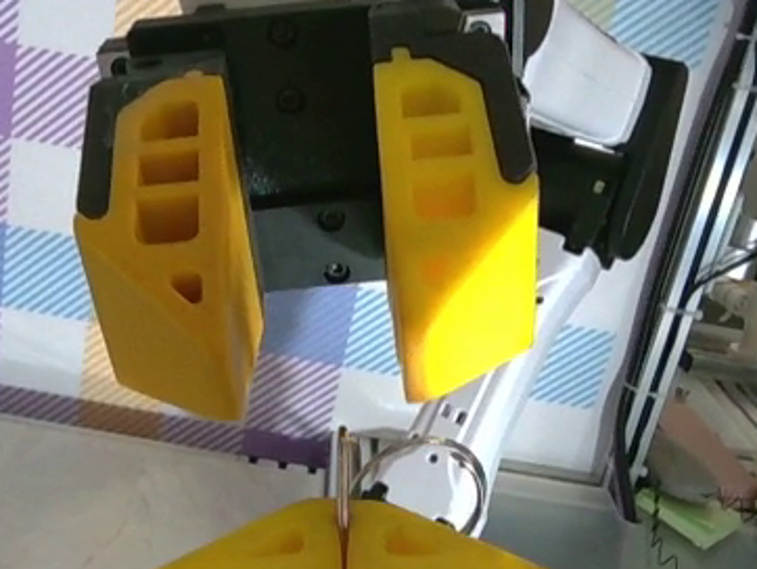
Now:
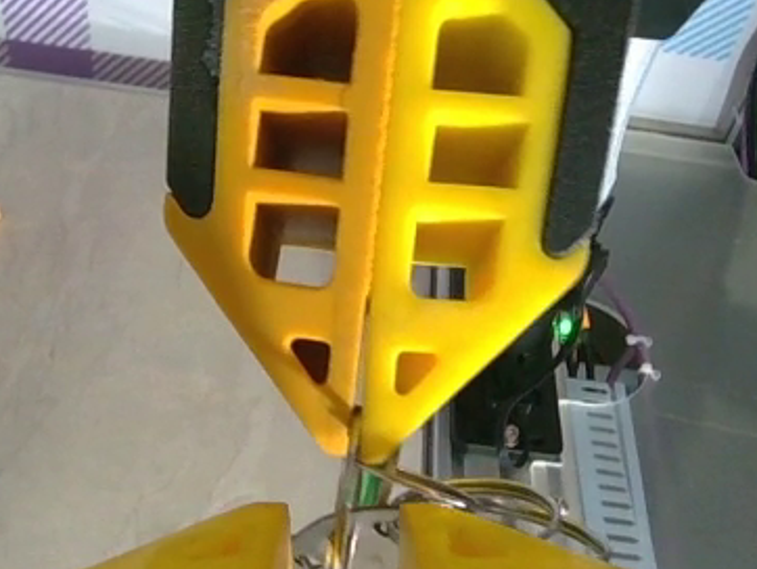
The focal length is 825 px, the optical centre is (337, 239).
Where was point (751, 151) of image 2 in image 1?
[625, 495]
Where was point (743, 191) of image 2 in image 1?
[621, 532]
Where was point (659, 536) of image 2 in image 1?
out of view
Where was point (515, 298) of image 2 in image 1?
moved
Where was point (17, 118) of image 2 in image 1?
out of view
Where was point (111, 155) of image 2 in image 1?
out of view
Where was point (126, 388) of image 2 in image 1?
out of view
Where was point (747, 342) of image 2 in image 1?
out of view
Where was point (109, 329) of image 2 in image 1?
out of view
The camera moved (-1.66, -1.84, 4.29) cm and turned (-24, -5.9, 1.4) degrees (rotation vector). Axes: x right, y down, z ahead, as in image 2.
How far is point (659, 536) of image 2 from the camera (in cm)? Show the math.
Same point in image 1: out of view, so can't triangulate
Estimated depth ≈ 48.7 cm
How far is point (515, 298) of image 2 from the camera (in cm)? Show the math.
Same point in image 1: it moved, so can't triangulate
Estimated depth ≈ 9.6 cm
